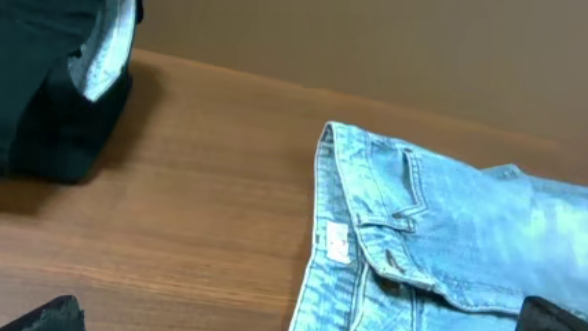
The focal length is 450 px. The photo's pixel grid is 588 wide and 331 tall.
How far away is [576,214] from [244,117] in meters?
0.334

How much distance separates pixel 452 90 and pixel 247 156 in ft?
1.109

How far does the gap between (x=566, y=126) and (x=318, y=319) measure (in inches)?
22.19

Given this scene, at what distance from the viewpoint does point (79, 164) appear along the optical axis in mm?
352

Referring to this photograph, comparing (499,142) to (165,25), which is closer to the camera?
(165,25)

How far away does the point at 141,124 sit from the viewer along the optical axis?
1.439 feet

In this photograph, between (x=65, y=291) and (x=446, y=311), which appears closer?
(x=65, y=291)

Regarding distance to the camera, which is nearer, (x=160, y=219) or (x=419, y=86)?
(x=160, y=219)

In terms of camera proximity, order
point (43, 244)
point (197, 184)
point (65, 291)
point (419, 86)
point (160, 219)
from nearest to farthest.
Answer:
1. point (65, 291)
2. point (43, 244)
3. point (160, 219)
4. point (197, 184)
5. point (419, 86)

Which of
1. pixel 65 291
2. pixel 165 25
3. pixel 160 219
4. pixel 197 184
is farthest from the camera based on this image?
pixel 165 25

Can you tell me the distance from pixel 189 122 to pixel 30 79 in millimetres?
169

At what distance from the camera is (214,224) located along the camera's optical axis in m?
0.350

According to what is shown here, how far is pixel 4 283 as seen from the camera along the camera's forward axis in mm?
266

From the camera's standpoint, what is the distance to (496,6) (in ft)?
1.809

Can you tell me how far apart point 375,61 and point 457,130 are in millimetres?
152

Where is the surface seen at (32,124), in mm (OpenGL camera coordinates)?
(-189, 29, -325)

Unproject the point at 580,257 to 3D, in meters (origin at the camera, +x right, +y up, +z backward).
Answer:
(0.228, -0.073, -0.348)

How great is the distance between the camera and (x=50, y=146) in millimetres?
338

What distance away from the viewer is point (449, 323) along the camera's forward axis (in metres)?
0.305

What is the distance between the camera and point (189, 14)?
21.89 inches

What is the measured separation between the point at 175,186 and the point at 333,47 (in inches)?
12.17

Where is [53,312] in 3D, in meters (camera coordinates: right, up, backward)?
(-0.046, -0.028, -0.086)

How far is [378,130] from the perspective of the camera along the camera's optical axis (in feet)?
1.823
